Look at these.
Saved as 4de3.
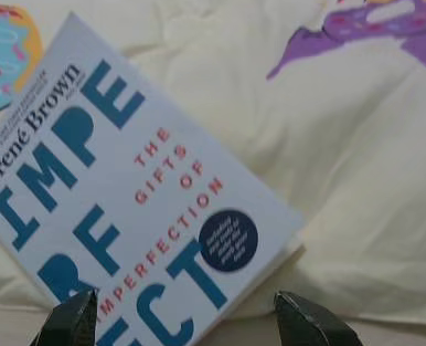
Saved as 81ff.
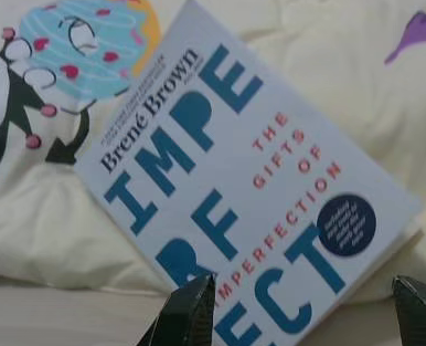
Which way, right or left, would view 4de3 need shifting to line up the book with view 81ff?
right
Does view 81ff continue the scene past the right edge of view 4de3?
no
